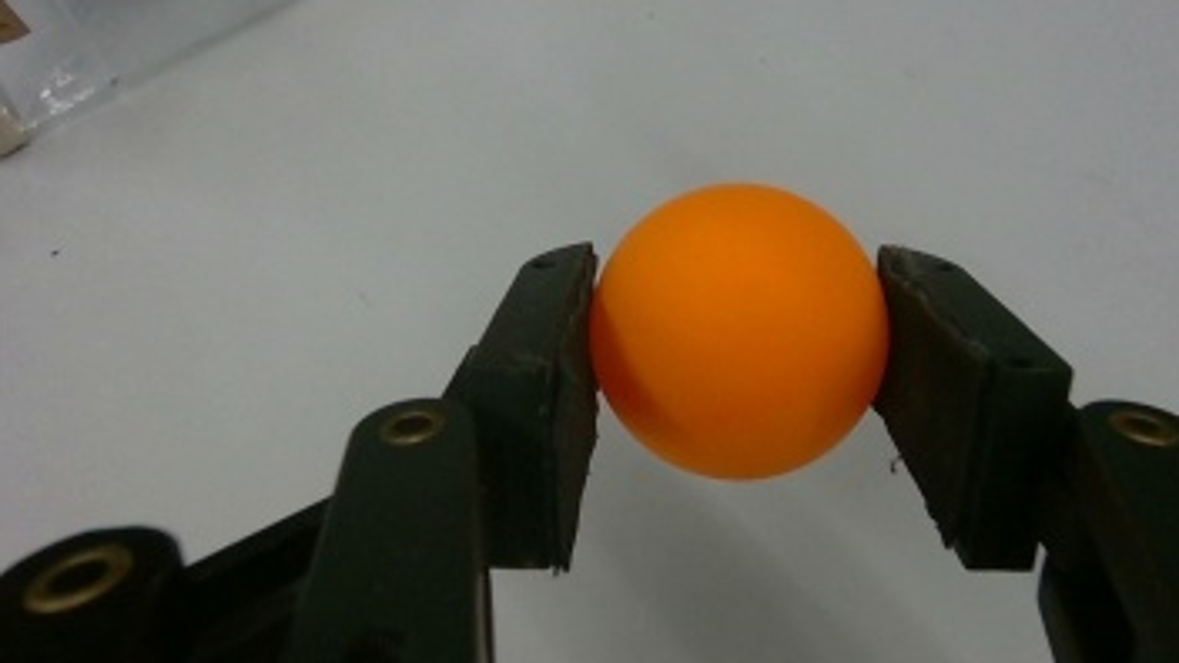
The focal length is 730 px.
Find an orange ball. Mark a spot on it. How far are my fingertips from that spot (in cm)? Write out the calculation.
Where the fingertips would meet: at (733, 302), depth ~ 11.2 cm
Orange ball: at (738, 333), depth ~ 7.8 cm
Forward = object depth - fingertip depth = 7.8 - 11.2 = -3.4 cm
Right of the fingertips ~ -0.2 cm
Down from the fingertips ~ 0.1 cm
Straight-line distance = sqrt(forward**2 + right**2 + down**2) = sqrt((-3.4)**2 + (-0.2)**2 + 0.1**2) = 3.4 cm
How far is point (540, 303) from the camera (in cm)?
8.3
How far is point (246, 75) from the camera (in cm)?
20.5
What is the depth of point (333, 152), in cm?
19.4
